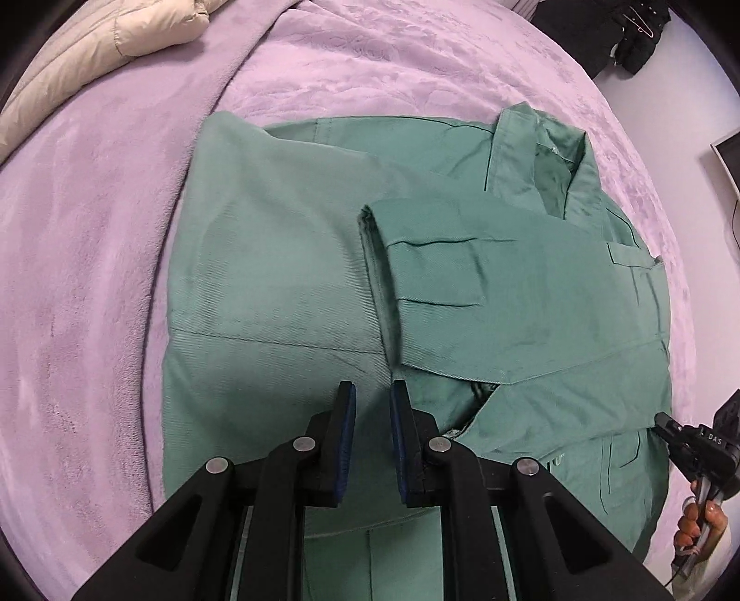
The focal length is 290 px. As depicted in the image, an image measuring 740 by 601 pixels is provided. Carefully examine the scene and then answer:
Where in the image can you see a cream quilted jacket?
[93,50]

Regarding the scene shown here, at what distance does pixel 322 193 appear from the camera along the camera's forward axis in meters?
0.135

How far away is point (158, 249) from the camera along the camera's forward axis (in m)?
0.117

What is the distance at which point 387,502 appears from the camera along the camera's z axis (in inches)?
4.45

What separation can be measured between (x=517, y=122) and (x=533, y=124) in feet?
0.055

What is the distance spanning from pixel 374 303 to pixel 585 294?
6.52 inches

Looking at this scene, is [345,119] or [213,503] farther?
[345,119]

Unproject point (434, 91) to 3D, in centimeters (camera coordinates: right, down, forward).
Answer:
(5.2, -18.9, 18.3)

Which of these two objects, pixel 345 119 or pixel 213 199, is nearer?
pixel 213 199

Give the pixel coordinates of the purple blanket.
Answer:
(93, 258)

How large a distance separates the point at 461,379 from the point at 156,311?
0.160m

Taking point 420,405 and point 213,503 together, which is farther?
point 420,405

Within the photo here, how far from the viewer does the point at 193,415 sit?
10.2 cm

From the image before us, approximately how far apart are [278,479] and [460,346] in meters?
0.099

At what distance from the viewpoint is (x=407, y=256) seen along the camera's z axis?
129 millimetres

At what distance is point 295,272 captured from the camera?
0.411 ft

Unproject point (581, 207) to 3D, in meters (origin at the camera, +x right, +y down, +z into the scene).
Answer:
(0.213, -0.109, 0.216)

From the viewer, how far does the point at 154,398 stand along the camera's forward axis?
10.9cm

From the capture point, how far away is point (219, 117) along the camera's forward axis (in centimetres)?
10.9

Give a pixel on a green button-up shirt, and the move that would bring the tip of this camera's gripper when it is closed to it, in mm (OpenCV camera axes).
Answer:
(287, 296), offset (-37, -43, -9)
